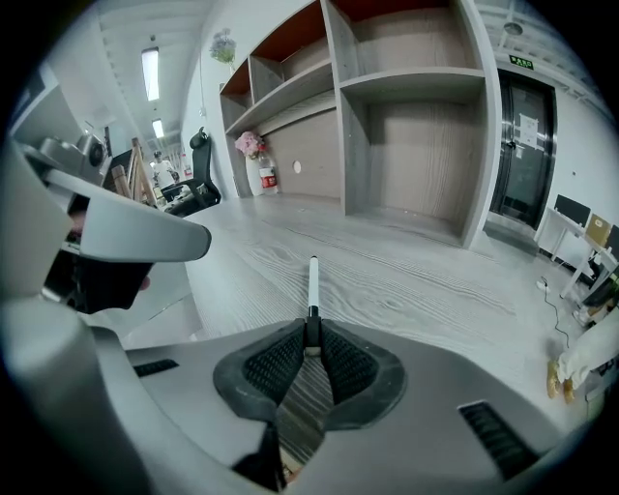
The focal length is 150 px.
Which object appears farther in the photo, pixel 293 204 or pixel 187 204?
pixel 187 204

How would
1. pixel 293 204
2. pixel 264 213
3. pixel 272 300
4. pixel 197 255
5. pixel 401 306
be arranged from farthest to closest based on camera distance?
1. pixel 293 204
2. pixel 264 213
3. pixel 272 300
4. pixel 401 306
5. pixel 197 255

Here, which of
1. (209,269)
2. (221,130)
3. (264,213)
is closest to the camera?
(209,269)

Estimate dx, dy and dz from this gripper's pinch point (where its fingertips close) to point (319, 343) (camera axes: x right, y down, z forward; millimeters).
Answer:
(12, 17, -10)

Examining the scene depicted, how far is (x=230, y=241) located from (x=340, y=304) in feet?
0.825

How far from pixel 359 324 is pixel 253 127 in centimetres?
79.0

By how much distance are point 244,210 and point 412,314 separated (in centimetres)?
52.4

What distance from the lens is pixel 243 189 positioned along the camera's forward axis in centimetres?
68.0

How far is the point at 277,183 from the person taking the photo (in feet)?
2.143

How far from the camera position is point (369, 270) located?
0.553 ft

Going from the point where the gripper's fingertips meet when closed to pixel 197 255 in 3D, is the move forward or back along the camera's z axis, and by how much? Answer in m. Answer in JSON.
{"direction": "back", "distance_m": 0.024}

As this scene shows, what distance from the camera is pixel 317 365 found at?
0.098m

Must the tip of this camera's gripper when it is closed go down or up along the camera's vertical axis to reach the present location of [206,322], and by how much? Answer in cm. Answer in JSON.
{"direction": "down", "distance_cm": 2.4}

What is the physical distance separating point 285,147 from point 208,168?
112.2 cm

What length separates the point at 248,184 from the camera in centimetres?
67.9

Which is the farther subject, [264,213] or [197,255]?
[264,213]

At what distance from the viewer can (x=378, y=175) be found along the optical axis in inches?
13.41

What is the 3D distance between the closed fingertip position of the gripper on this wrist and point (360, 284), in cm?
7.5

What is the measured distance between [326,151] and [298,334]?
1.615ft

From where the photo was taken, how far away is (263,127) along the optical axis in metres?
0.500

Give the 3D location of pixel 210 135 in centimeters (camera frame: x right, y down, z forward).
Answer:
(-97.5, -108.1, 101.8)

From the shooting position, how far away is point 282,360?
7.2cm

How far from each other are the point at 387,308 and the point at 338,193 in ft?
1.364

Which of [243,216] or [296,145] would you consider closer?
[243,216]

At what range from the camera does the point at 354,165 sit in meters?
0.293

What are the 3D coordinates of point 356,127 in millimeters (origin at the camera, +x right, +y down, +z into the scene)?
(96, -266, 257)

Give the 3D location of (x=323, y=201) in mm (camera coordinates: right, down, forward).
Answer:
(35, -148, 445)
